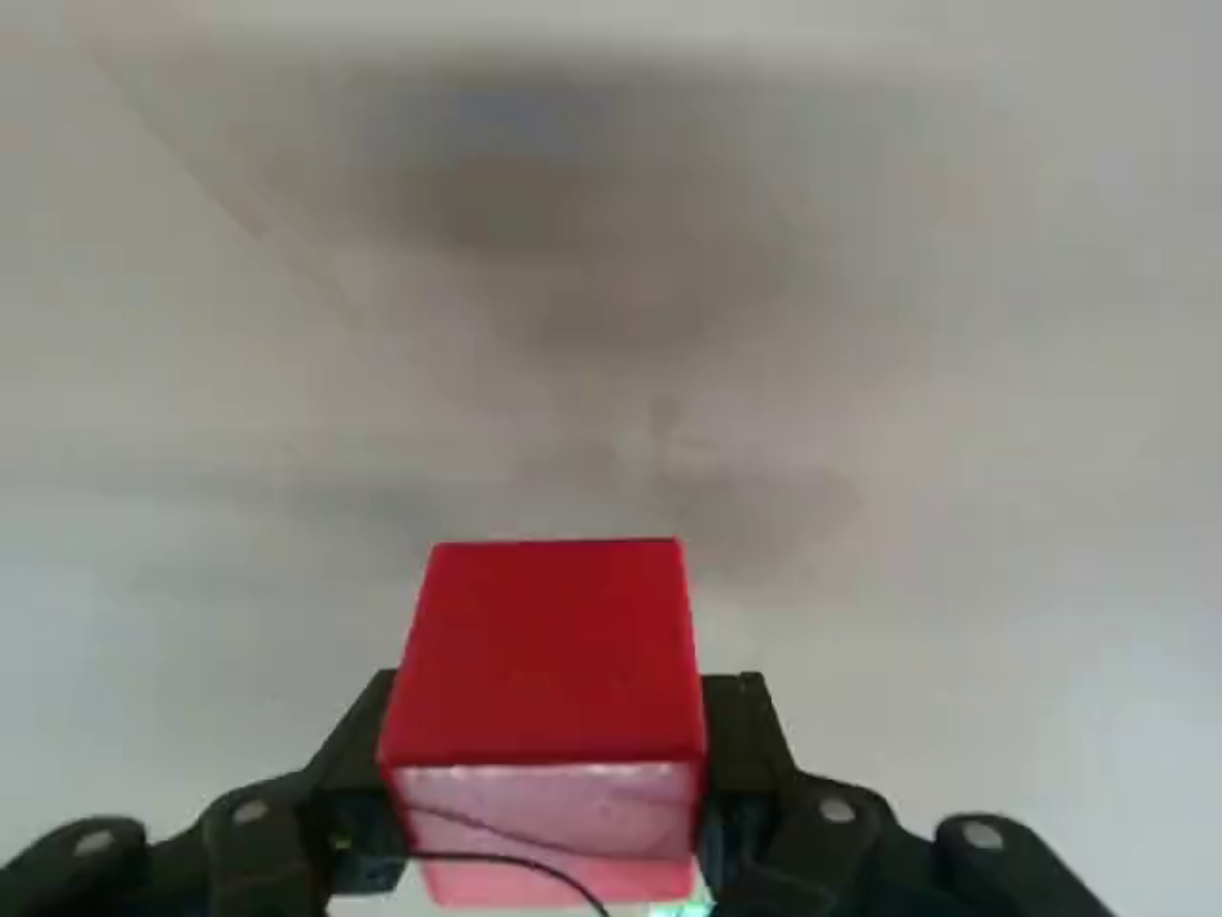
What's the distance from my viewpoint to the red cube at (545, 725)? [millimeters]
108
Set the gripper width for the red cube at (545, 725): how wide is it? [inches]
1.8
